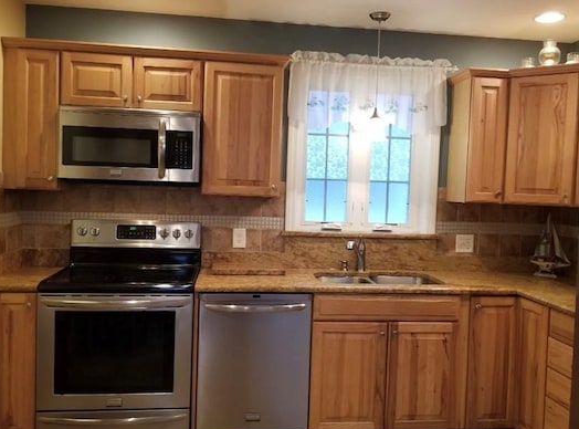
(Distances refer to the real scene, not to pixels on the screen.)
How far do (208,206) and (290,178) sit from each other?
0.54m

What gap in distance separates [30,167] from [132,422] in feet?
4.76

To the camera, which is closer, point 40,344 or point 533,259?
point 40,344

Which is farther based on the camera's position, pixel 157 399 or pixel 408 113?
pixel 408 113

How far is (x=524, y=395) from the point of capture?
299 centimetres

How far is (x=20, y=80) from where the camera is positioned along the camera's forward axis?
3090mm

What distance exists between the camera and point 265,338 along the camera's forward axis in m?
2.96

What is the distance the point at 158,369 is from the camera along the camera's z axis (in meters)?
2.89

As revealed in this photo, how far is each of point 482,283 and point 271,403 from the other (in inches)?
53.7

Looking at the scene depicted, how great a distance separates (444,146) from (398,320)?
4.17 feet

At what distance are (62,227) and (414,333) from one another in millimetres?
2137

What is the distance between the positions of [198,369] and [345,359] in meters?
0.77

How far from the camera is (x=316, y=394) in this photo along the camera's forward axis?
118 inches

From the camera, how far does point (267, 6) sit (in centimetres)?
321

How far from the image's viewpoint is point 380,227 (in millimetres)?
3686

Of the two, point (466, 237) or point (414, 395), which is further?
point (466, 237)

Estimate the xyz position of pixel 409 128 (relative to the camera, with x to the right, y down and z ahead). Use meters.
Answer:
(0.77, -0.55, 3.61)

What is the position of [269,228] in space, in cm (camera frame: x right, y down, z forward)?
(-13, 9, 356)

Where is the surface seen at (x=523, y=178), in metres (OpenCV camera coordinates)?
(1.38, -0.21, 3.29)

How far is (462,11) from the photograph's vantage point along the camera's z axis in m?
3.16

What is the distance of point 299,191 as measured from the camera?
11.9 ft
